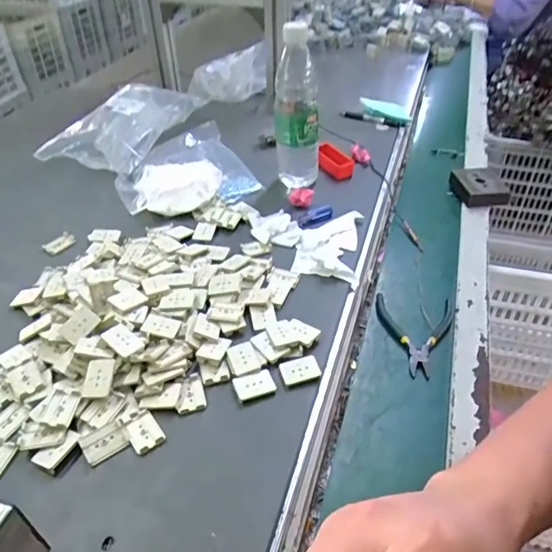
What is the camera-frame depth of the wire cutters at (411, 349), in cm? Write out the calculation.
Edges: (377, 293), (428, 379)
Actual size across the line of sight ≈ 11.5 cm
Apparent size = √((428 - 377)² + (379 - 293)²) = 100 px
Focal length ≈ 490 px
Depth = focal length · actual size / apparent size = 490 · 11.5 / 100 = 56.4 cm
